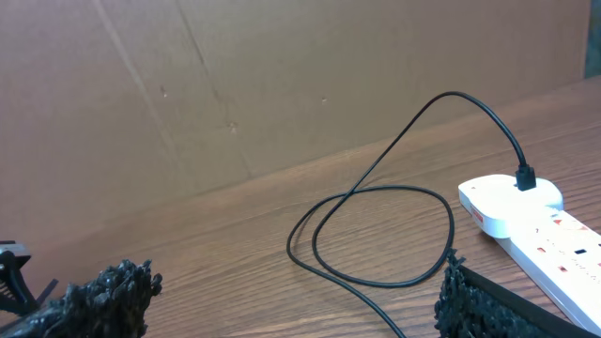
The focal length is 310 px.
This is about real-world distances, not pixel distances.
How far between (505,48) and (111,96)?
755 millimetres

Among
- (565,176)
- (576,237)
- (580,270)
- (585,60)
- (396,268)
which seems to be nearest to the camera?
(580,270)

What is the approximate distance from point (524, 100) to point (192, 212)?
68.1 centimetres

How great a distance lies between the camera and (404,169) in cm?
49.8

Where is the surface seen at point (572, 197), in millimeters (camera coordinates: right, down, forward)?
(303, 33, 332)

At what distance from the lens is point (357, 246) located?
37.7 cm

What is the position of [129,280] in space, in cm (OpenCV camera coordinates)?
(-4.7, 3.1, 8.4)

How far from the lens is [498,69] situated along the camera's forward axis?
0.566m

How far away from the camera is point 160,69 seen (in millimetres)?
577

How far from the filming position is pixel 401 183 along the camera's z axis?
46.5cm

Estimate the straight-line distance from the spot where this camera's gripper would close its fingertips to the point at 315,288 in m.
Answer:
0.265

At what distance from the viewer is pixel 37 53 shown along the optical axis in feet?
1.859

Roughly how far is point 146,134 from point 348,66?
434mm

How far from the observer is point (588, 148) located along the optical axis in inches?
15.46

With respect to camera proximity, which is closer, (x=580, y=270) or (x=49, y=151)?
(x=580, y=270)

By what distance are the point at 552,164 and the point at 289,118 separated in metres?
0.423

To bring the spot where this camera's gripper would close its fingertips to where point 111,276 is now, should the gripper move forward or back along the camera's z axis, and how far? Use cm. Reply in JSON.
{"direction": "back", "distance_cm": 1.7}

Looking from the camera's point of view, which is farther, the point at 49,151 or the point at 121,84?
the point at 49,151

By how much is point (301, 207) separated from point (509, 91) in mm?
463

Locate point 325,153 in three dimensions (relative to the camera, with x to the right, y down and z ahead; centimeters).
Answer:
(5.8, -3.1, 64.5)

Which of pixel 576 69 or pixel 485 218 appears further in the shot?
pixel 576 69

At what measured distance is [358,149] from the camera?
2.032 ft

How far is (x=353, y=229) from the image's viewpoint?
408 mm

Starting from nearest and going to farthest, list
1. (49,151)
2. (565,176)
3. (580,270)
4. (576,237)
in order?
(580,270) → (576,237) → (565,176) → (49,151)

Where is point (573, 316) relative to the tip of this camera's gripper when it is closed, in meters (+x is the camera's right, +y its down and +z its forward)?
(0.205, 0.076, 0.130)

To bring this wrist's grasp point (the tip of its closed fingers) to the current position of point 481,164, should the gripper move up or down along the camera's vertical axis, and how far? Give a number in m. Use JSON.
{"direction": "up", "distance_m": 0.040}

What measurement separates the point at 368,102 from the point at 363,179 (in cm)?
17.3
